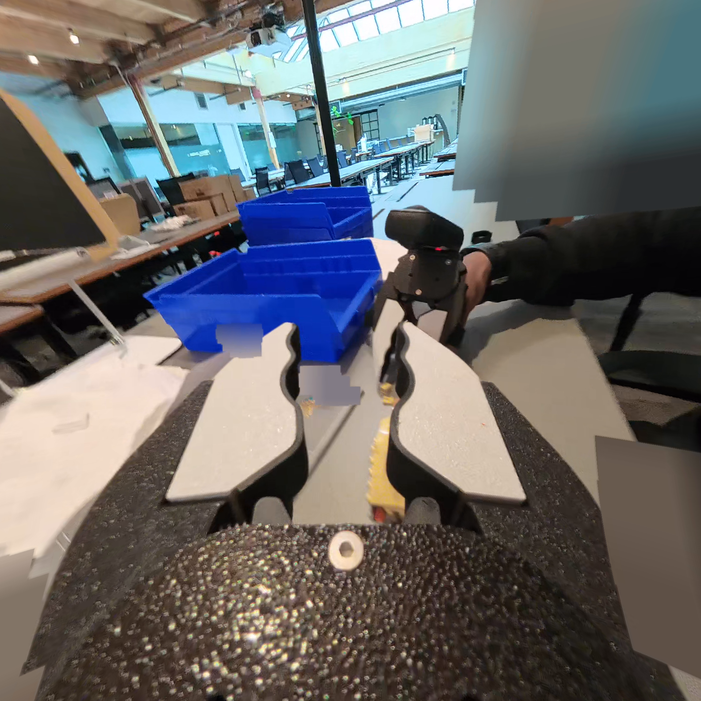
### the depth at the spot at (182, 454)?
2.7 inches

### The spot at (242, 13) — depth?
174.2 inches

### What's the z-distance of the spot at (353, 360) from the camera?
15.2 inches

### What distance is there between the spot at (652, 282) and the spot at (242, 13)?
265.3 inches

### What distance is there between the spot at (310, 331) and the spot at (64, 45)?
298.2 inches

